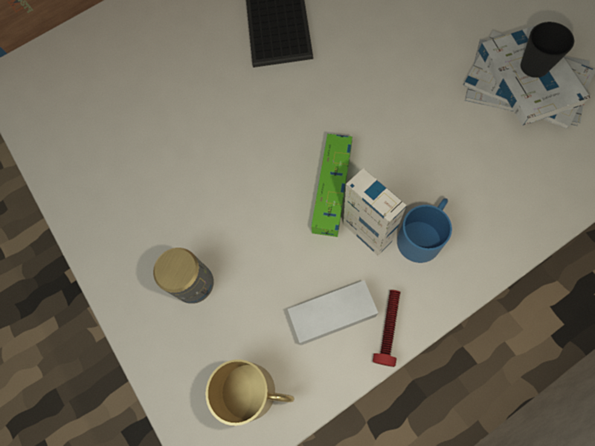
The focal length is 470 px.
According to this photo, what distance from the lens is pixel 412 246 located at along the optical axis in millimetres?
767

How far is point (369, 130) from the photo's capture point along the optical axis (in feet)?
3.043

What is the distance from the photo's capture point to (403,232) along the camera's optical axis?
77.1cm

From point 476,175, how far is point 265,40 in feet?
1.703

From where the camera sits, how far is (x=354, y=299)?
0.772 meters

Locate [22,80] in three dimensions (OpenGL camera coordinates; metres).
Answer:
(-0.606, 0.314, -1.030)

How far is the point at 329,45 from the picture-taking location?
1.004 meters

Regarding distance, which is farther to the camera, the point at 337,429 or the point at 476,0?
the point at 337,429

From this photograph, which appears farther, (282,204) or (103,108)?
(103,108)

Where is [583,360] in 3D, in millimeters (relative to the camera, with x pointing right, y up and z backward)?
(846, -408, -1382)

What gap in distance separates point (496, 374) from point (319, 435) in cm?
56.3

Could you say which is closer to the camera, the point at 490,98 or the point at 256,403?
the point at 256,403

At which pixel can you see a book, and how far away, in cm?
[526,88], 88.1 cm

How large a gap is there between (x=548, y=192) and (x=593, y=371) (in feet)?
2.208

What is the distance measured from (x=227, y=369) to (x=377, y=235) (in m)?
0.321

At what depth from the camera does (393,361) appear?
29.38 inches

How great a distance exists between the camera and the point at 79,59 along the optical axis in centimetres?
103.8

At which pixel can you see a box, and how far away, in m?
(372, 211), 0.693 m

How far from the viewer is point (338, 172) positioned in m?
0.857
